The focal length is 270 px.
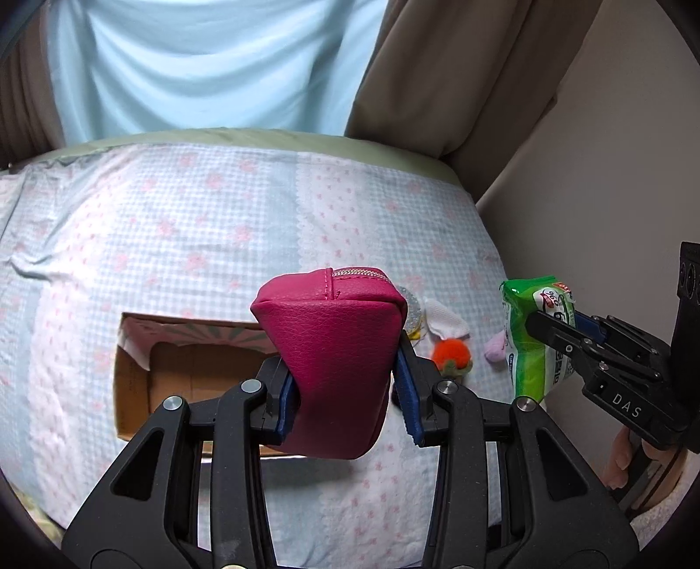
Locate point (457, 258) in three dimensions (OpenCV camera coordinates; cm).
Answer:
(25.6, -2.4, 60.6)

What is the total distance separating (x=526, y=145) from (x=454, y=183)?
1.009 feet

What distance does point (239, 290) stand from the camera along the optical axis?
43.0cm

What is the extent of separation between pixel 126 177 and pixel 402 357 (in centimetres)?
71.8

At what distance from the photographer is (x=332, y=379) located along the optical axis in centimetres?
9.2

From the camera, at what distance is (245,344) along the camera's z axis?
36.2cm

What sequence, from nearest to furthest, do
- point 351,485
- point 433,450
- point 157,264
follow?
point 351,485, point 433,450, point 157,264

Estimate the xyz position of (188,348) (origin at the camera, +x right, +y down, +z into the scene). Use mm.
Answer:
(-249, 123, 349)

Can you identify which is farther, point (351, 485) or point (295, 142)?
point (295, 142)

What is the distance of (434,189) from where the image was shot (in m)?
0.717

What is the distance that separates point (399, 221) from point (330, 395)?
1.825 ft

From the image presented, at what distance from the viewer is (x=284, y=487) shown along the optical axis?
0.288m

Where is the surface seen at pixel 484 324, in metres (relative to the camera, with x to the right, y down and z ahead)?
(0.295, 0.121, 0.531)

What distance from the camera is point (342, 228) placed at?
55.4cm

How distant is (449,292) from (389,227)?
0.194m

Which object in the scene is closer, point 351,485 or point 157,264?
point 351,485

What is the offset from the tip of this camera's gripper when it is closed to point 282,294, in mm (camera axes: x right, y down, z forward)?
(-24, -26, -36)

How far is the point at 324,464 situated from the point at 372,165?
2.234ft

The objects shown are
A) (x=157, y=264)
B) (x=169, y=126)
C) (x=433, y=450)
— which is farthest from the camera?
(x=169, y=126)

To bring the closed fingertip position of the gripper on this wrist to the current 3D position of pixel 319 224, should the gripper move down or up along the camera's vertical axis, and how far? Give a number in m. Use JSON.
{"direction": "up", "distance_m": 0.126}

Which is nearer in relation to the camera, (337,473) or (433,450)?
(337,473)

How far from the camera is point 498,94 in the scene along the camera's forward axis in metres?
0.592

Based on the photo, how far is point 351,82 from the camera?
2.487 feet

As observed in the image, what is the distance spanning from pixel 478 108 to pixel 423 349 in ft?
2.299

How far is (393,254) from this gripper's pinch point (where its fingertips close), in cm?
44.4

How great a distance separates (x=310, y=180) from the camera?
0.598 m

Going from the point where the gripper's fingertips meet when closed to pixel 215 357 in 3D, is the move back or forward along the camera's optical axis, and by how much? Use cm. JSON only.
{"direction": "forward", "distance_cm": 22.8}
